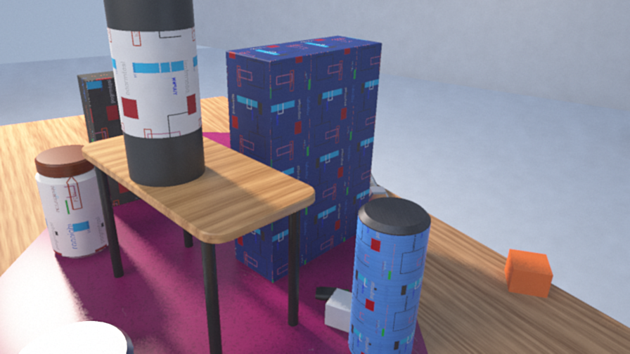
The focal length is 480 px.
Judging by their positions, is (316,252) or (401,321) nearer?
(401,321)

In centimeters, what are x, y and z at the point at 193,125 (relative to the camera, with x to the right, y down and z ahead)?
(-9.2, -3.9, 36.4)

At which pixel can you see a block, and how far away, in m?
(339, 310), 0.417 m

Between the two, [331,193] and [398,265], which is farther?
[331,193]

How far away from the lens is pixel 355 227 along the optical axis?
56.7 centimetres

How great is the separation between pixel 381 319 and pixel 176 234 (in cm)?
29.7

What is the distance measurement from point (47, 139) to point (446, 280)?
0.71 m

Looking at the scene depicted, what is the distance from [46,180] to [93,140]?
0.12 metres

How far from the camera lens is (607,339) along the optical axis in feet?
1.40

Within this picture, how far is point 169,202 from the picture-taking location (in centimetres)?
34.4

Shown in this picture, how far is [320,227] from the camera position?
0.52 metres

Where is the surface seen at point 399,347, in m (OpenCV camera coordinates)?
(0.066, 0.133, 0.374)

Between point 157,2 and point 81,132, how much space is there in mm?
645

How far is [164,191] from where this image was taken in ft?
1.18

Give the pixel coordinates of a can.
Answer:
[387, 275]

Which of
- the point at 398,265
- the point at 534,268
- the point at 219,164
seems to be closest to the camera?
the point at 398,265

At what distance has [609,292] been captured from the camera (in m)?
1.48

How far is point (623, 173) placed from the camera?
2.32 meters

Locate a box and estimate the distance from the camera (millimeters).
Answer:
[306,136], 451 millimeters

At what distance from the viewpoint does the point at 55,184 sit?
471mm

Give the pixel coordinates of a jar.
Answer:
(70,201)
